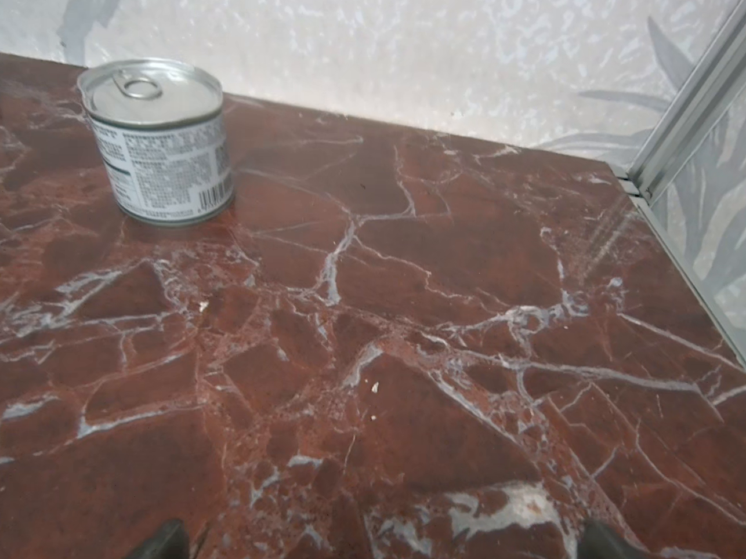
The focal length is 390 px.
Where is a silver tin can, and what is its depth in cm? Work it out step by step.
Pixel: (161, 148)
Edge pixels: (146, 58), (165, 224)
Size in the image = √((165 − 146)² + (224 − 58)²) = 167 px
Real size ≈ 9.7 cm
Depth = focal length × real size / size in the image = 390 × 9.7 / 167 = 22.7 cm
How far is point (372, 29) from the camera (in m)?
0.366
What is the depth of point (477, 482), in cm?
18.2
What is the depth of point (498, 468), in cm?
18.8
